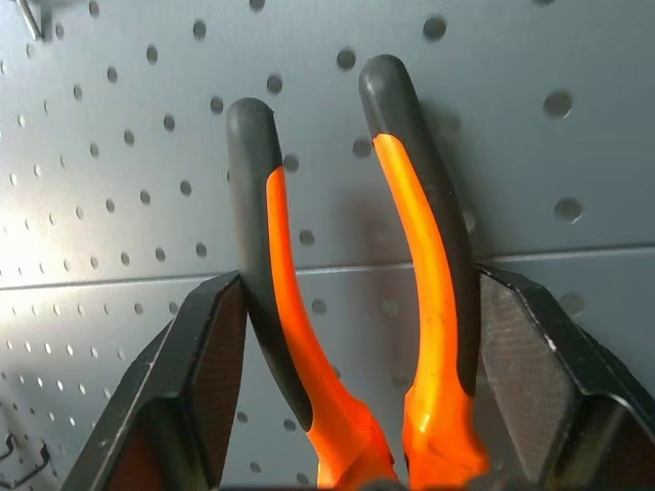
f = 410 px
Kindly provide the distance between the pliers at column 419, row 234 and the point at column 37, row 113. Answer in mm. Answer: 196 mm.
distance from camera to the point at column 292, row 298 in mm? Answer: 85 mm.
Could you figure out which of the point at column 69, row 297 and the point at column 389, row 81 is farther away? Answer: The point at column 69, row 297.
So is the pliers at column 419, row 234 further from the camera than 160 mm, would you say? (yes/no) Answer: No.
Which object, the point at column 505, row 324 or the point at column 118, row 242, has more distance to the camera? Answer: The point at column 118, row 242.
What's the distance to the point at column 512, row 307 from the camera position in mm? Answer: 76 mm.
